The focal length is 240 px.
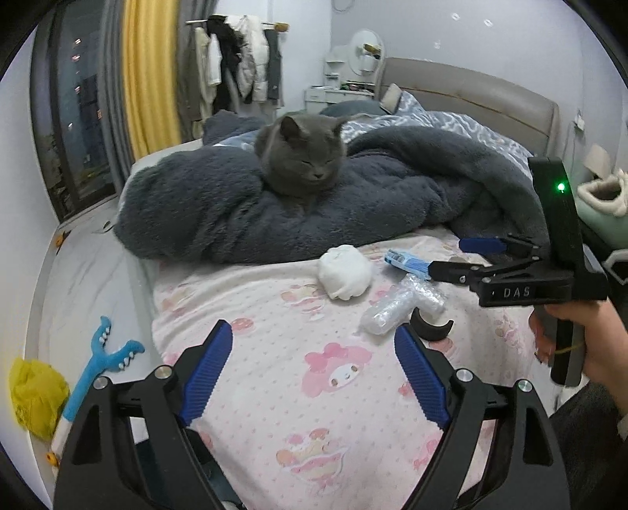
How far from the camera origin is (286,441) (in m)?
0.15

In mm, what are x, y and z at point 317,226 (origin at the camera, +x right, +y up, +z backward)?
(7, 46, -335)

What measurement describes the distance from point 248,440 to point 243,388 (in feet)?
0.17

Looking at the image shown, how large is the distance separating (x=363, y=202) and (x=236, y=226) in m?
0.18

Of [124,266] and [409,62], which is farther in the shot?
[409,62]

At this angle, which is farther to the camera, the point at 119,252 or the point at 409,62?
the point at 409,62

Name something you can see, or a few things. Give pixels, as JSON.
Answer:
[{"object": "blue toy", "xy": [100, 353]}]

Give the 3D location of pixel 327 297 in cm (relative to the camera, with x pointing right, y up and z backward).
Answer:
(1.8, -4.4, -28.3)

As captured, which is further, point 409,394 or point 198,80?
point 198,80

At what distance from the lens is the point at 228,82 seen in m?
1.33

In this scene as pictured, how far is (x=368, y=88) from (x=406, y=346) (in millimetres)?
2406

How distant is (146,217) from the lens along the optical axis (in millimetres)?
232

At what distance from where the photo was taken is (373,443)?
0.493 ft

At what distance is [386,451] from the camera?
14.4 cm

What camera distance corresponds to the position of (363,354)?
216 mm

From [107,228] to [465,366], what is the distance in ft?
6.14

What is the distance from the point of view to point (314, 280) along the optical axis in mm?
305

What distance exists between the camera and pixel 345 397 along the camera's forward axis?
0.18 meters
